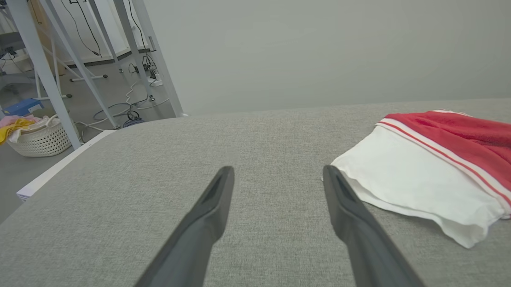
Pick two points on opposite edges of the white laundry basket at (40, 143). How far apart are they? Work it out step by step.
Physical size: about 15.6 cm
Opposite edges: (31, 125), (47, 156)
Apparent size = sqrt((47 - 31)^2 + (156 - 125)^2) = 35 px
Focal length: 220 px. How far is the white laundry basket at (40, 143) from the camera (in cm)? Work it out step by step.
Distance = focal length * physical size / apparent size = 220 * 15.6 / 35 = 98.1 cm
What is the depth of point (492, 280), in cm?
13.3
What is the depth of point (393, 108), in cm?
33.7
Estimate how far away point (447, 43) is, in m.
0.487
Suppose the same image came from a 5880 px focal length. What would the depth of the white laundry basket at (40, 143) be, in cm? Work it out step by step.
Distance = focal length * physical size / apparent size = 5880 * 15.6 / 35 = 2620.8 cm
